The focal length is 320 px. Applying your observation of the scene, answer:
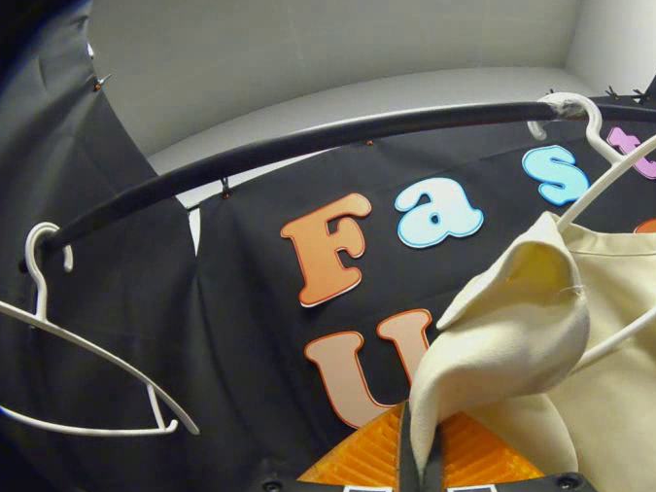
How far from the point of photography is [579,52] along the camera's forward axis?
1274mm

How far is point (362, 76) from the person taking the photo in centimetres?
166.9

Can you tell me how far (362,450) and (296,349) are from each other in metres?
0.722

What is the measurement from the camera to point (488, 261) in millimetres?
662

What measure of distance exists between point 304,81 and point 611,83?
6.606 feet

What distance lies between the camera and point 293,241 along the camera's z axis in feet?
2.976

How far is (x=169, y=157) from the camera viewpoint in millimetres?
1661

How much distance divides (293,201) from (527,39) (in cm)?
211.9

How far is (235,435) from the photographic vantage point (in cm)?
64.3

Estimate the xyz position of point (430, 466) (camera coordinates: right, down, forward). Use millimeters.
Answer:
(27, 83, 75)

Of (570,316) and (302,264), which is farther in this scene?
(302,264)

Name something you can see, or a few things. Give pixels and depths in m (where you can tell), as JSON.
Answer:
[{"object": "black rail", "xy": [303, 142], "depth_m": 0.176}, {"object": "empty white hanger", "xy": [70, 351]}]

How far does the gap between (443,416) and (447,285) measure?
623 mm

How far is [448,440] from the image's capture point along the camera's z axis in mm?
89

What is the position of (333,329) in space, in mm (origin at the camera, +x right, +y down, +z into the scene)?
(8, 232, 748)

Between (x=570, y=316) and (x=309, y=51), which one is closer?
(x=570, y=316)

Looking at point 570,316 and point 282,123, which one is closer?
point 570,316

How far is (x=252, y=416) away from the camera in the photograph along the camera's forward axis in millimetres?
696
